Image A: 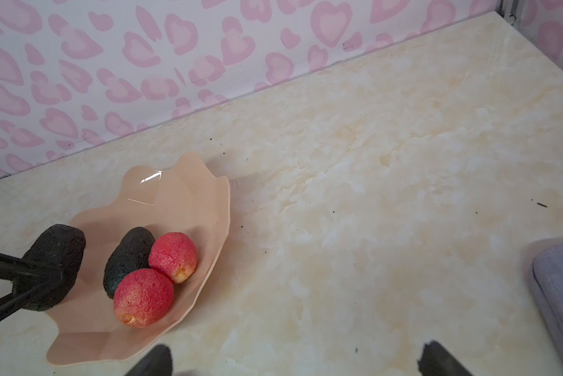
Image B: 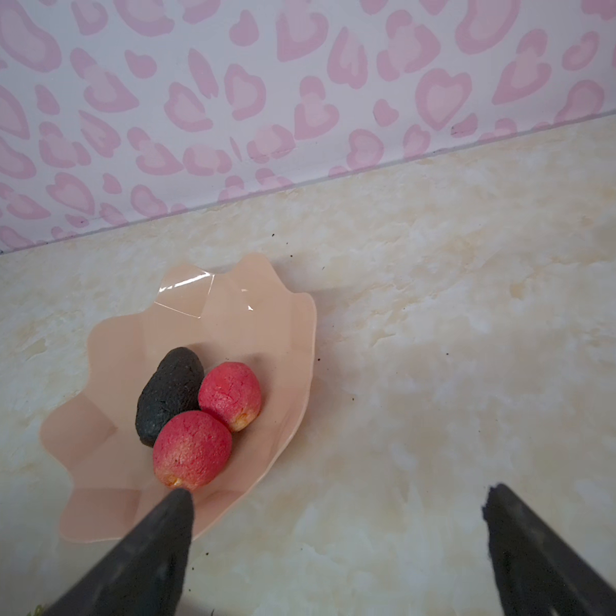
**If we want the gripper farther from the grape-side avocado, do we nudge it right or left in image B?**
right

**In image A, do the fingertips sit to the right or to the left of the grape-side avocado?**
right

